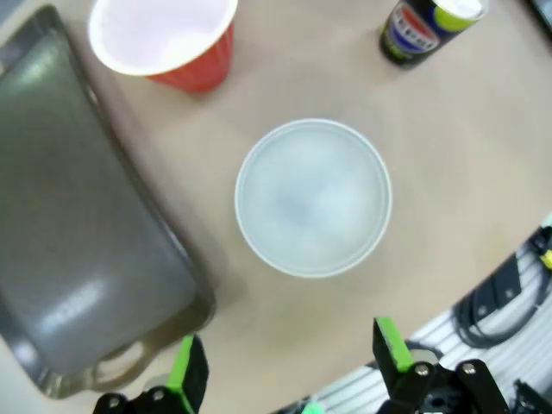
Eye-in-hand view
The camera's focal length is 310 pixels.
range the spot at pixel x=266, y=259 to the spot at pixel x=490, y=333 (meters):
0.467
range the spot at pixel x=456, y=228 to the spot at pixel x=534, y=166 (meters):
0.134
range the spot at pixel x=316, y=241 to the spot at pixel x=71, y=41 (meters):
0.328
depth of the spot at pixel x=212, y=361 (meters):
0.278
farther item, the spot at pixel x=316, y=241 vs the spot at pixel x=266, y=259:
spot at pixel x=316, y=241
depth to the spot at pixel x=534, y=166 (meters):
0.263
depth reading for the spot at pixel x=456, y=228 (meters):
0.268
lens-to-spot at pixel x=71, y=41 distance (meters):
0.247
